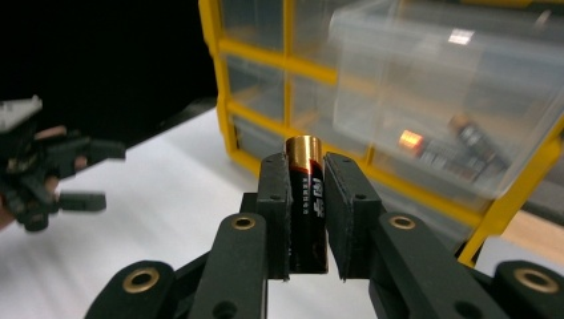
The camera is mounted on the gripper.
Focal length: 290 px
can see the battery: Yes.
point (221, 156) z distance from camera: 0.543 metres.
